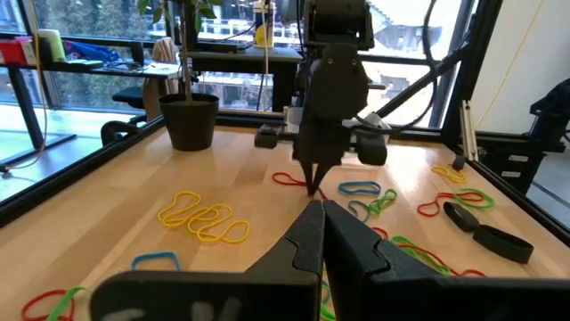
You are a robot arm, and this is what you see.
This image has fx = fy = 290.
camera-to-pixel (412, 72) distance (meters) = 3.21
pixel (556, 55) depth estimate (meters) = 2.36
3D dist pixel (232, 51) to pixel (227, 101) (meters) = 1.88
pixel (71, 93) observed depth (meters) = 3.48
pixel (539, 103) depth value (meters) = 0.71
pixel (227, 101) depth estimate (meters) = 3.00
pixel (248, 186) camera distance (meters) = 0.47
